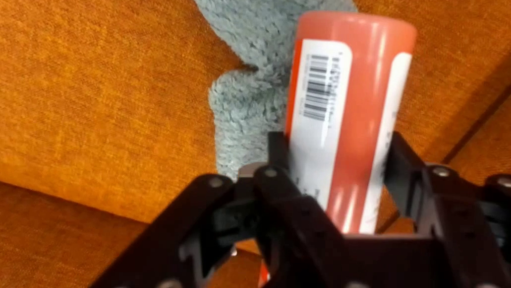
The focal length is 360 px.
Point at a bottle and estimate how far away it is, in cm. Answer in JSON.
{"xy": [349, 105], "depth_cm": 13.6}
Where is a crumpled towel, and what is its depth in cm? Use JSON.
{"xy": [259, 5], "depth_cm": 19.8}
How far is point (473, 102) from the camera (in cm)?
30.6
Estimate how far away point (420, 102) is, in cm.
30.7
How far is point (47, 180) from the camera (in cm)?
32.8
